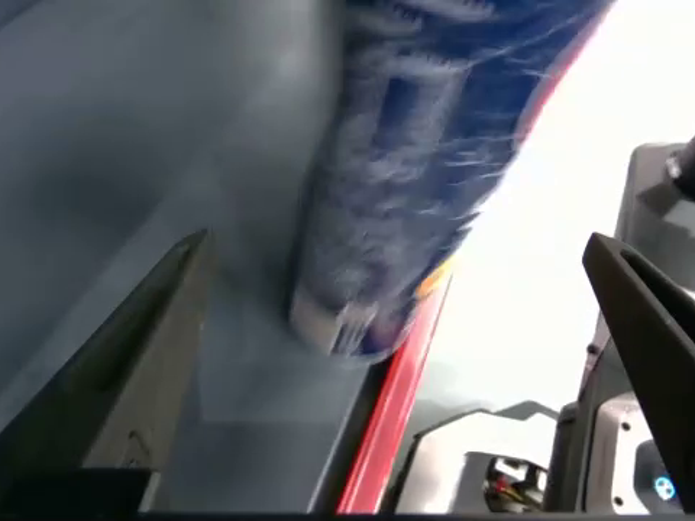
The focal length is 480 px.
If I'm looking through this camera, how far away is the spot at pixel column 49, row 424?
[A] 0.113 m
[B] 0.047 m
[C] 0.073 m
[C]
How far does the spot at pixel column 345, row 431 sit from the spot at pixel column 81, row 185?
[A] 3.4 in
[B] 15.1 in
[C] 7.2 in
[C]
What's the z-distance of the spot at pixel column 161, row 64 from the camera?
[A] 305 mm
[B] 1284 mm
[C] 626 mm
[A]
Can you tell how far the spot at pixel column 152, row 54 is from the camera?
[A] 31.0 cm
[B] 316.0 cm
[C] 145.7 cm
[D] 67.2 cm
[A]
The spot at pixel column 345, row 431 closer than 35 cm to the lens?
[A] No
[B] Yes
[B]
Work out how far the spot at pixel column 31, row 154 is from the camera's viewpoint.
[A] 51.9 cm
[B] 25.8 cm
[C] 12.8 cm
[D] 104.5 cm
[B]
